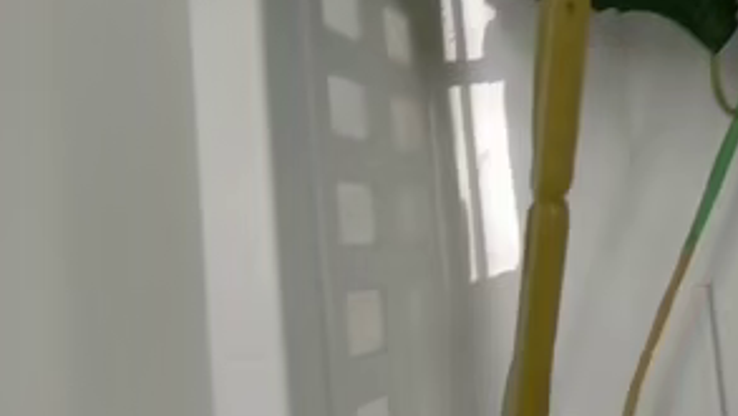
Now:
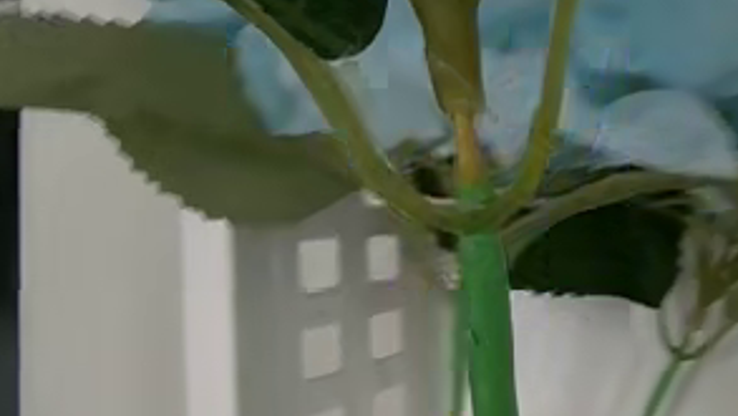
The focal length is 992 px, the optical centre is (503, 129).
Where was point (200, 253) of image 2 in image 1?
out of view
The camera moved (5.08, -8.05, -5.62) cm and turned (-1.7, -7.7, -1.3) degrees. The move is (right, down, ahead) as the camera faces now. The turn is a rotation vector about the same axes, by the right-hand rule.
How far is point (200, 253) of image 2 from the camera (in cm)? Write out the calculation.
In image 1: out of view, so can't triangulate
Depth by eye ≈ 26.6 cm
